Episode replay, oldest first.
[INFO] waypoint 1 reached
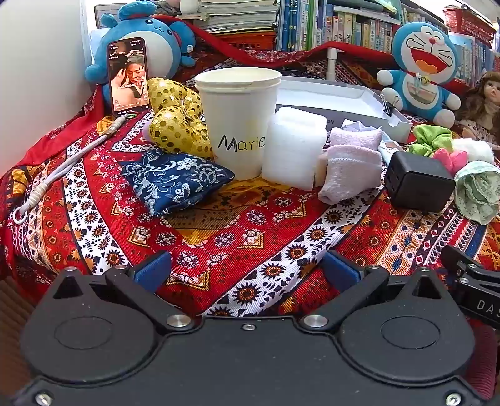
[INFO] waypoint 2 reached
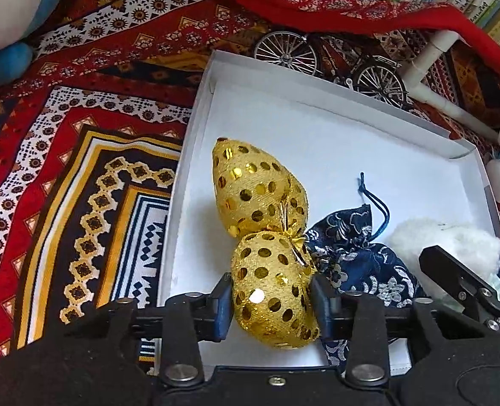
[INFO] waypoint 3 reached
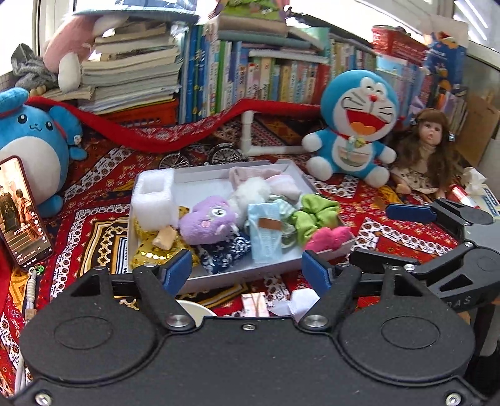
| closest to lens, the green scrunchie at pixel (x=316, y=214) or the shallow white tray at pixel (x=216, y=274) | the shallow white tray |
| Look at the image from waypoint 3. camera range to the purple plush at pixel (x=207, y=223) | 26.5 cm |
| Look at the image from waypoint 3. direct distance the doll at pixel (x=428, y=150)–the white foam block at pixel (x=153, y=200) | 61.4 cm |
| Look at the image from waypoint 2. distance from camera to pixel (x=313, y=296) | 12.1 cm |
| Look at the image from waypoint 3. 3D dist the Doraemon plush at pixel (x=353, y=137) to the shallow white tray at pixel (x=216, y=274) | 36.6 cm |
